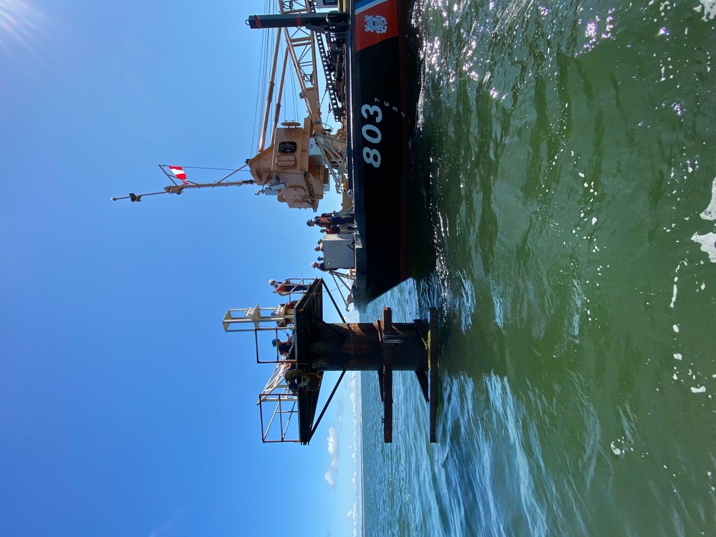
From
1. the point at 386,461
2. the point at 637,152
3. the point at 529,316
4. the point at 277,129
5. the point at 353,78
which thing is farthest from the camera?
the point at 386,461

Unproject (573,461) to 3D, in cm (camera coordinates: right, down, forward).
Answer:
(277, 248, 497)

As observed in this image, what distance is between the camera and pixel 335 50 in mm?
16703

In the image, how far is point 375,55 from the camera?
10586mm

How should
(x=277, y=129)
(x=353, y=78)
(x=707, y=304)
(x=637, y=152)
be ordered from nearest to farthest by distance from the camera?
(x=707, y=304), (x=637, y=152), (x=353, y=78), (x=277, y=129)

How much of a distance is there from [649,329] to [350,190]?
345 inches

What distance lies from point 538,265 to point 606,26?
9.71 ft

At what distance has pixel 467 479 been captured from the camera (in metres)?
9.48

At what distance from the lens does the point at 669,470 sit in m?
3.60

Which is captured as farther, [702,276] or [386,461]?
[386,461]

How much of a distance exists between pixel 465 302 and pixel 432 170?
11.5ft

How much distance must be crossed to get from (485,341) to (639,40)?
17.2 feet

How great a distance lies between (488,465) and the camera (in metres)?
7.97

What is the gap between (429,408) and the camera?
34.9 feet

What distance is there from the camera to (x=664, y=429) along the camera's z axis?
3.65 metres

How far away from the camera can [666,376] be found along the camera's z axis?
11.9 ft

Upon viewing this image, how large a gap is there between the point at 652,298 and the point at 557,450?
2684 mm

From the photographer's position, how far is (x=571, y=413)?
4977mm

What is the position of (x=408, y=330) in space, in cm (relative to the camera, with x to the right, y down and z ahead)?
(144, 177, 1102)

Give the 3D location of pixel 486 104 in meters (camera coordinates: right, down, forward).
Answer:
(2.35, -2.99, 7.06)

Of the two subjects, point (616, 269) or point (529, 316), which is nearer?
point (616, 269)

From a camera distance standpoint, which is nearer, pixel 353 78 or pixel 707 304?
pixel 707 304

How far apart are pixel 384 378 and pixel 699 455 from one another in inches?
284
